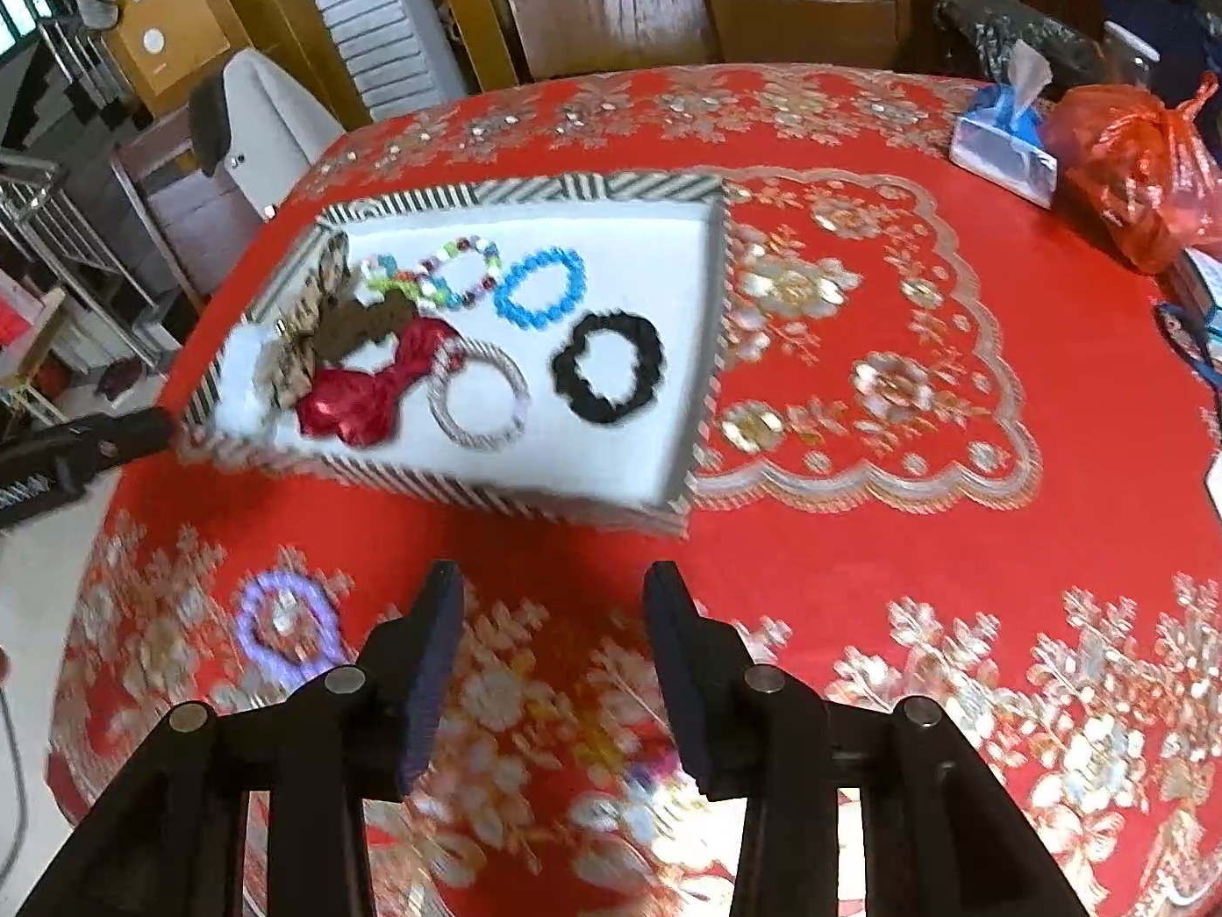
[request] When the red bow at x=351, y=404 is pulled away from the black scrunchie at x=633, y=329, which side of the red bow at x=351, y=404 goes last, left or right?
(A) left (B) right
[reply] B
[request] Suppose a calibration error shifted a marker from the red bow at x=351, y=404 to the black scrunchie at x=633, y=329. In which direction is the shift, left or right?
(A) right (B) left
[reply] A
